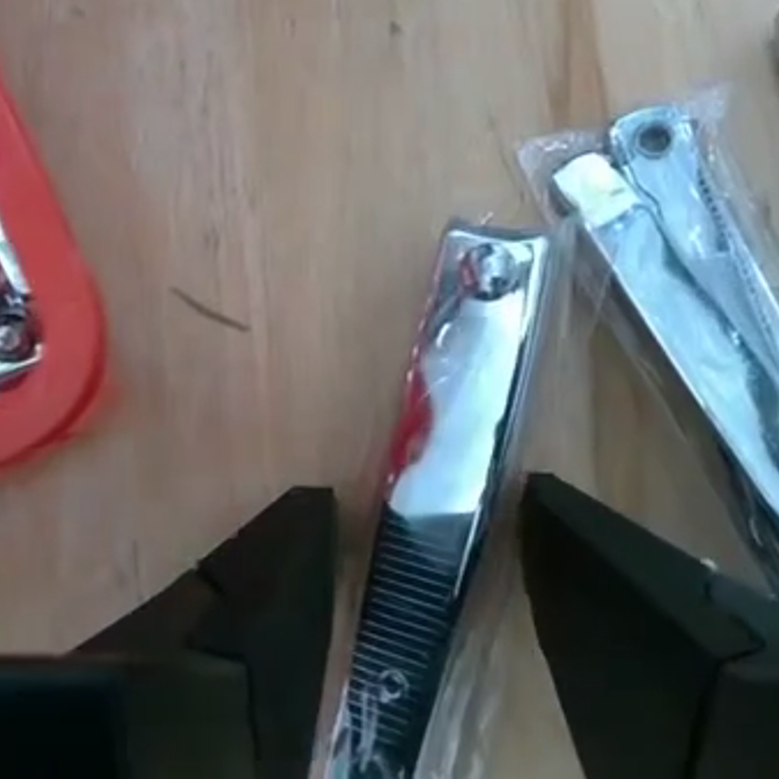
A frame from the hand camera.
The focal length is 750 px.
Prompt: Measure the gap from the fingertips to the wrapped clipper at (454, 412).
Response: Roughly 2.1cm.

